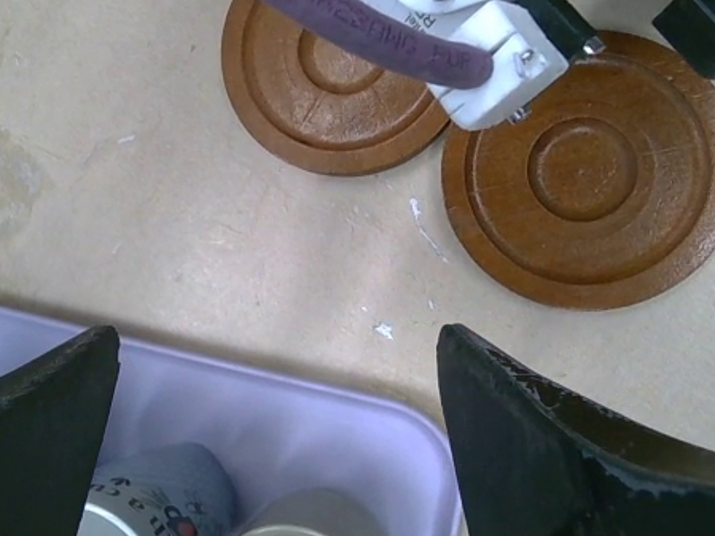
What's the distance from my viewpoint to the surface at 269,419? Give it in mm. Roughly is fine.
Approx. 276 mm.
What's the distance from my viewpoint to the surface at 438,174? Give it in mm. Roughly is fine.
Approx. 263 mm.
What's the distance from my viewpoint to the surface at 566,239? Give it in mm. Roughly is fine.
Approx. 248 mm.
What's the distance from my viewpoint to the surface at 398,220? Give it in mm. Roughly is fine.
Approx. 267 mm.
